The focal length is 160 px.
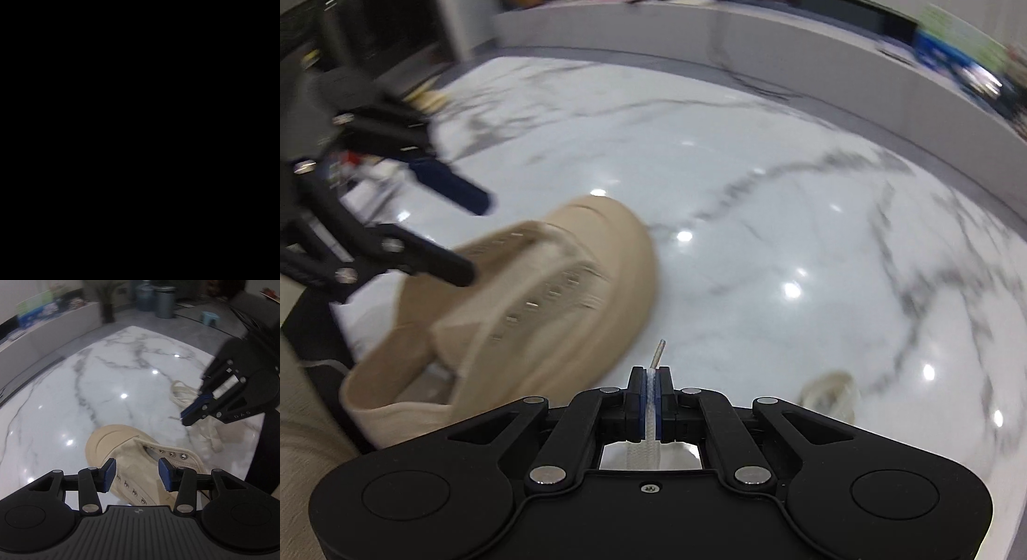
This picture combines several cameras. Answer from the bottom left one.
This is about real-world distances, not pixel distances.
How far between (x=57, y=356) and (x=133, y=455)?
1.383 metres

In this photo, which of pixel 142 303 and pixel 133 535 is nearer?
pixel 133 535

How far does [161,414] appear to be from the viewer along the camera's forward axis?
33.0cm

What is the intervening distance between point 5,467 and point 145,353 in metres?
0.489

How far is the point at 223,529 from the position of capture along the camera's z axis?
40 millimetres

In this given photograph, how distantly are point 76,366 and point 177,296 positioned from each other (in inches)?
108.67

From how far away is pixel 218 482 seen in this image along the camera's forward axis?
0.267ft

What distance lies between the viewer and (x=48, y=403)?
13.83 inches

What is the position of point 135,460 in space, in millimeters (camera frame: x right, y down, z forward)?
(-6, 55, 214)

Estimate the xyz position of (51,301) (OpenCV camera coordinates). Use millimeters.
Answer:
(-867, -1173, 1076)

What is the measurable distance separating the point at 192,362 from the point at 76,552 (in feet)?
1.619

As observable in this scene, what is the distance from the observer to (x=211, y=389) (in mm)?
207

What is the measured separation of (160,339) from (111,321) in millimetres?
1435

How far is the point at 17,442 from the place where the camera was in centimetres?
28.6

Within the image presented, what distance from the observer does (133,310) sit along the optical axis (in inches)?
75.50

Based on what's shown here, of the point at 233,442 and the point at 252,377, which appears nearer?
the point at 252,377

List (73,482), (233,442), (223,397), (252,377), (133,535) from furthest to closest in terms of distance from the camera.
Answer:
1. (233,442)
2. (223,397)
3. (252,377)
4. (73,482)
5. (133,535)

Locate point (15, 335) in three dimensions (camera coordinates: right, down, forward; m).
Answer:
(-1.115, -0.774, 0.963)

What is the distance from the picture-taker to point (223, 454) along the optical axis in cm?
27.6

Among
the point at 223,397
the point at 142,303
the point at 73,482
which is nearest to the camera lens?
the point at 73,482

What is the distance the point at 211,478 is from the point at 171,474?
29 millimetres

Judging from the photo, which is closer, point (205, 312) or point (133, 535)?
point (133, 535)

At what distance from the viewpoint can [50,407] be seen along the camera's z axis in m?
0.342
